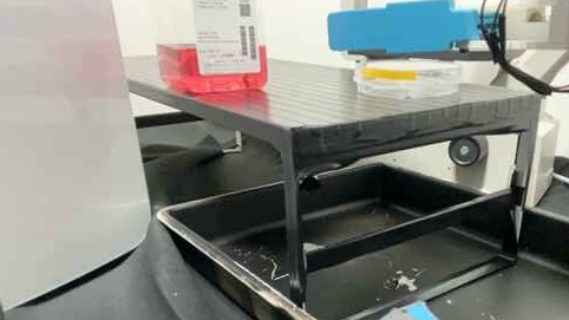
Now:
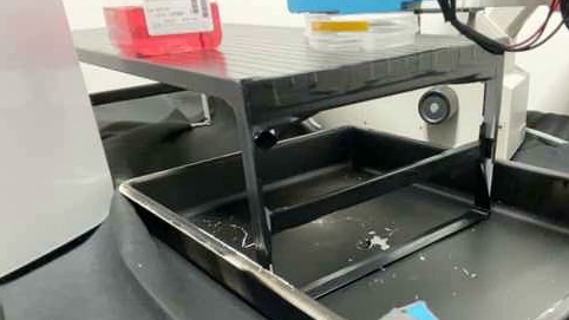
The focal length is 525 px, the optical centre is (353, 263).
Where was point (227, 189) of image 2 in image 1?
[258, 220]
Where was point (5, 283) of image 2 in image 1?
[42, 302]
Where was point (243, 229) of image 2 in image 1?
[273, 261]
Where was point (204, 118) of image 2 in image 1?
[236, 145]
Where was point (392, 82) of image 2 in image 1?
[432, 132]
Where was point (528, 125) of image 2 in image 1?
[555, 171]
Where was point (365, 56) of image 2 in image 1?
[408, 105]
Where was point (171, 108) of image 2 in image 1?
[206, 133]
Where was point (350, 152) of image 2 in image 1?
[378, 188]
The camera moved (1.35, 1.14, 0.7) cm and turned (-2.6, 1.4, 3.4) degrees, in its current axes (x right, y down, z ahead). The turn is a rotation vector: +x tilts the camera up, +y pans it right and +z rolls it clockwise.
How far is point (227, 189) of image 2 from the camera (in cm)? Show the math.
In image 1: (258, 220)
Lens distortion: small
With the camera's turn undone = (258, 220) rotated by (2.6, -1.4, -3.4) degrees = (241, 202)
Shift in x = 241 - 227 = 14 px
Pixels from centre = 241 - 353 = -112 px
Depth = (focal length * move right - pixels from centre * move ahead) / shift = (525 * 1.35 - (-112) * 0.7) / 14 = (708.75 - (-78.4)) / 14 = 787.15 / 14 = 56.2 cm
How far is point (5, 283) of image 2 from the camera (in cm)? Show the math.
In image 1: (42, 302)
Lens distortion: too large to triangulate
Depth by eye ~ 41.3 cm
